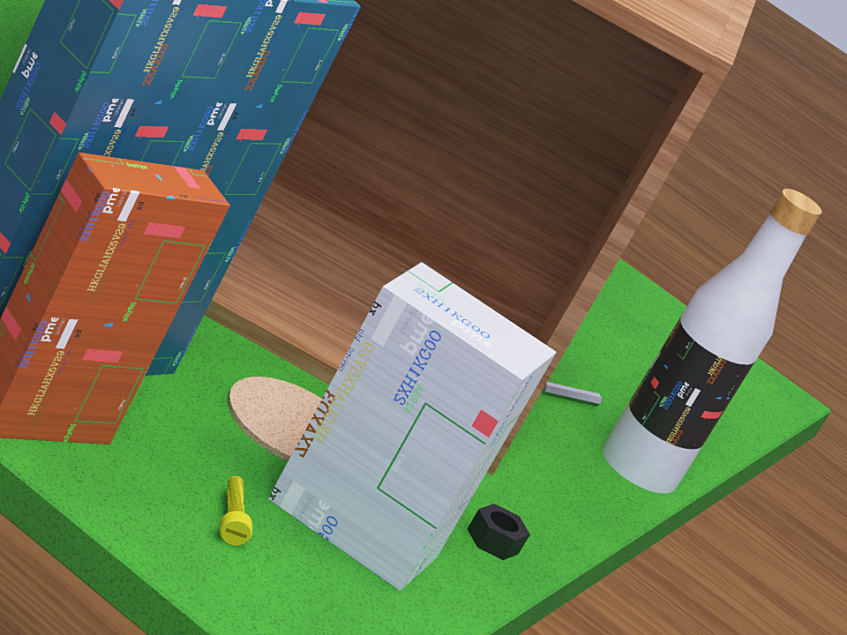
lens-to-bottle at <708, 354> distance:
1.79 m
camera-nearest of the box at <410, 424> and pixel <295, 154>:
the box at <410, 424>
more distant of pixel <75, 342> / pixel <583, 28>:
pixel <583, 28>
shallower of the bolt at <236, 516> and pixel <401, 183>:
the bolt at <236, 516>
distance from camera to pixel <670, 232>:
4.72 m
